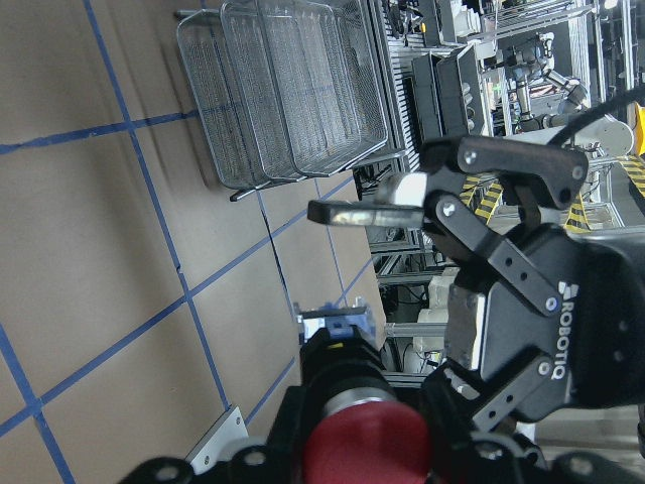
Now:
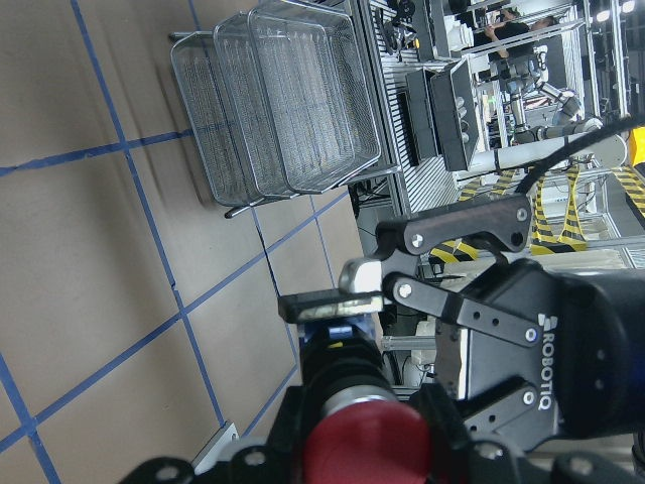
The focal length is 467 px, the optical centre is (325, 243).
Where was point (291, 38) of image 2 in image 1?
[299, 18]
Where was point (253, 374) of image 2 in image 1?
[257, 359]
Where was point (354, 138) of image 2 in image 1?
[361, 122]
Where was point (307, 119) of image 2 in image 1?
[314, 102]
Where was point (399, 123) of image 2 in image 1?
[405, 109]
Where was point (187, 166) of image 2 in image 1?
[193, 148]
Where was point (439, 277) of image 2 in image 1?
moved
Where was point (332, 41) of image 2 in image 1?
[339, 22]
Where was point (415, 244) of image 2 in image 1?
moved
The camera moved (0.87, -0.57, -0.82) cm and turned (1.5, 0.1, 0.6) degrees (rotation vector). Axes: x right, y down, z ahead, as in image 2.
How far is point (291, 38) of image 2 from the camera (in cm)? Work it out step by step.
Match in image 1: (299, 18)
Lens distortion: small
With the camera's turn undone = (299, 18) rotated by (-1.5, -0.1, -0.6) degrees = (296, 33)
Parallax in x = 296 − 291 = 5 px, too small to triangulate
Depth by eye ≈ 79.8 cm
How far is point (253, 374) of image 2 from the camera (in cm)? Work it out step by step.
Match in image 1: (257, 359)
Lens distortion: small
With the camera's turn undone = (257, 359) rotated by (-1.5, -0.1, -0.6) degrees = (257, 373)
Parallax in x = 257 − 253 = 4 px, too small to triangulate
Depth by eye ≈ 80.0 cm
